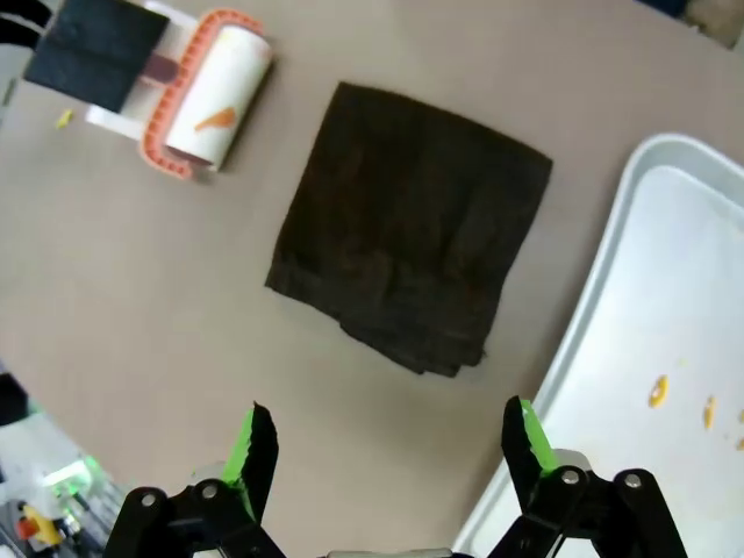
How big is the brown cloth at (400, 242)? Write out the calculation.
True span ≈ 16.4 cm
Edges: (363, 342), (449, 113)
Span in the image = √((449 − 363)² + (342 − 113)²) = 245 px
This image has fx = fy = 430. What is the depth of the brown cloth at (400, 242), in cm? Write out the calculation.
Distance = focal length × true span ÷ span in the image = 430 × 16.4 ÷ 245 = 28.8 cm
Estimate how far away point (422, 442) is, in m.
0.277
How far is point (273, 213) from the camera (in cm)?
30.9
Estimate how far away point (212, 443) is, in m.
0.319
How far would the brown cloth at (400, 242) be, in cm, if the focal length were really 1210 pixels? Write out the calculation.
Distance = focal length × true span ÷ span in the image = 1210 × 16.4 ÷ 245 = 81.0 cm
